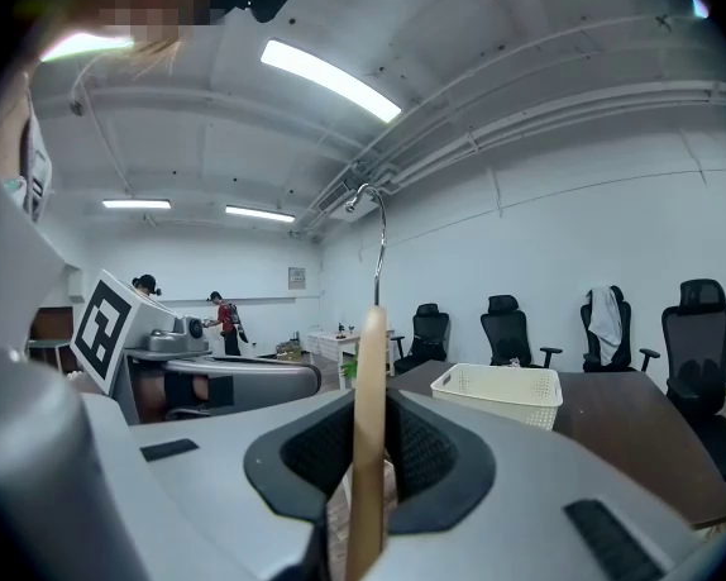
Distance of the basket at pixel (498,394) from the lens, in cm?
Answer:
54.3 centimeters, roughly.
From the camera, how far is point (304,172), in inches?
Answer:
Depth: 117.1 inches.
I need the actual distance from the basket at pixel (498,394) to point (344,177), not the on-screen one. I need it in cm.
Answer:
About 353.5 centimeters.
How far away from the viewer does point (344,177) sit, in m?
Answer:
3.067 meters.
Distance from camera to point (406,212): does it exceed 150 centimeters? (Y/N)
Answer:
Y
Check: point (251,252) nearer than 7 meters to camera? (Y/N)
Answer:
Y
